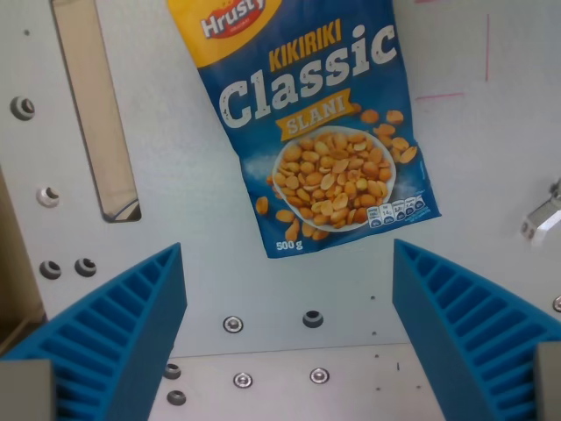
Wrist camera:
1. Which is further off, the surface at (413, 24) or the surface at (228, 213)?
the surface at (228, 213)
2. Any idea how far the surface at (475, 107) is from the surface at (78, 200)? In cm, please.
Looks like 31.4 cm.
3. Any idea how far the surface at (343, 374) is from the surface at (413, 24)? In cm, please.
Approximately 31.0 cm.
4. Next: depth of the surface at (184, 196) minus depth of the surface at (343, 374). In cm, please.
Estimated -7.4 cm.
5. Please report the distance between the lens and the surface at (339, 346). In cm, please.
Close to 48.6 cm.
